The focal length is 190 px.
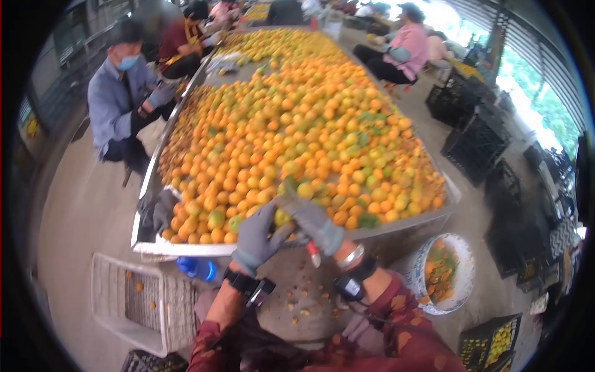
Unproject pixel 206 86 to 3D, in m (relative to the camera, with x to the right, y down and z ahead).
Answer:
(-0.500, -0.488, 0.827)

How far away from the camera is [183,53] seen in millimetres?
980

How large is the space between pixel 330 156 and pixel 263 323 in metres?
0.736

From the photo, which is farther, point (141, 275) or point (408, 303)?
point (141, 275)

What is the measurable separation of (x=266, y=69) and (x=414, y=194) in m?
1.020

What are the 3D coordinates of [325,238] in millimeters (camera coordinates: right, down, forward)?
(42, 99, 309)

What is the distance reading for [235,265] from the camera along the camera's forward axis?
0.309 metres

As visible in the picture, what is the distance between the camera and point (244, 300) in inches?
11.48

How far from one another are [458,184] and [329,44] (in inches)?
62.22

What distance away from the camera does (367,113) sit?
645mm

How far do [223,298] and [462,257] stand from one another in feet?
2.773

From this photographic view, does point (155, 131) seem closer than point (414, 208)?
No

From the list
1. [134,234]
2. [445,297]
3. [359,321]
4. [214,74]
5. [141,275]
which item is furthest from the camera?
[214,74]

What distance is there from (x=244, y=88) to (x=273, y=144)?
0.411 meters

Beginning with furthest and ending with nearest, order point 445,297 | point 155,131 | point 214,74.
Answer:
point 155,131 → point 214,74 → point 445,297

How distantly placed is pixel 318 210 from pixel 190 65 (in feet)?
5.836

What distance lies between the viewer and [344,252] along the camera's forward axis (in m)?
0.317

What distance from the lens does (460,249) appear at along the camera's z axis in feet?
1.749

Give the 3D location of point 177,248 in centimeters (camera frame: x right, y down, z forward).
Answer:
(-30.7, 17.3, 37.9)

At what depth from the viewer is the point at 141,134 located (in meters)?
0.981

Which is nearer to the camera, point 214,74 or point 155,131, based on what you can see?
point 214,74

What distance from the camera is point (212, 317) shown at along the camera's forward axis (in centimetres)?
25.7

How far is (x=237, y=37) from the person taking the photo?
141.2cm
